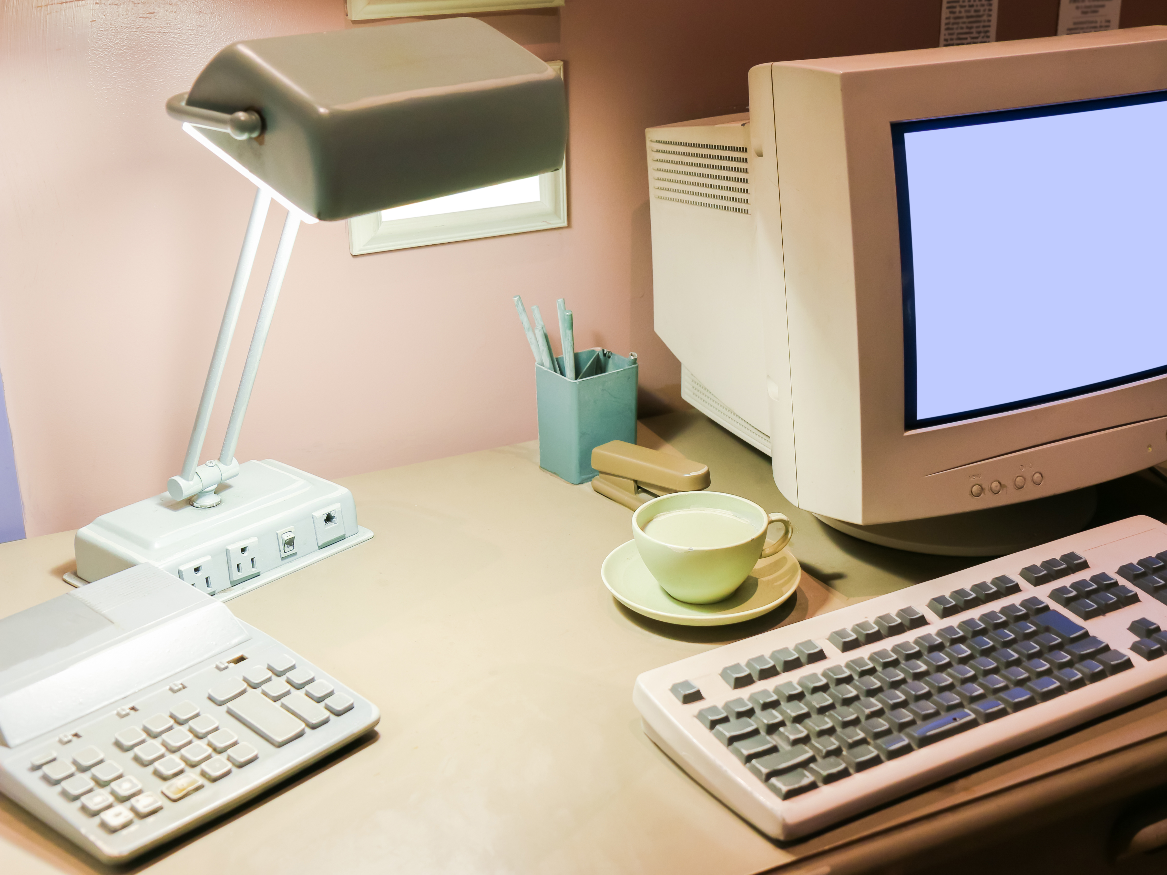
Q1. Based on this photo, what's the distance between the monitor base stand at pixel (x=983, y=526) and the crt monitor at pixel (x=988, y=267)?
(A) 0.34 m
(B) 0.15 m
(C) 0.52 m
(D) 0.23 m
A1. (D) 0.23 m

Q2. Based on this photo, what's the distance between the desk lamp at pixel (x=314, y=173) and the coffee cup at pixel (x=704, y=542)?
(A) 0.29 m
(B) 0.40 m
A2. (B) 0.40 m

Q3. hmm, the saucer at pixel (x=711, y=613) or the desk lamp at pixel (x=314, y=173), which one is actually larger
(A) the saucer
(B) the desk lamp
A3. (B) the desk lamp

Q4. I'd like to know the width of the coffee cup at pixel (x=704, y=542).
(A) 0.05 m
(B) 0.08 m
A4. (B) 0.08 m

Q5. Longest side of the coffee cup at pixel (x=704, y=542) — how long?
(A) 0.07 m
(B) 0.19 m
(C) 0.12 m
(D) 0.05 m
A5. (C) 0.12 m

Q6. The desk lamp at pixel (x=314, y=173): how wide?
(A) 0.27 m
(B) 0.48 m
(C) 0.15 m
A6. (A) 0.27 m

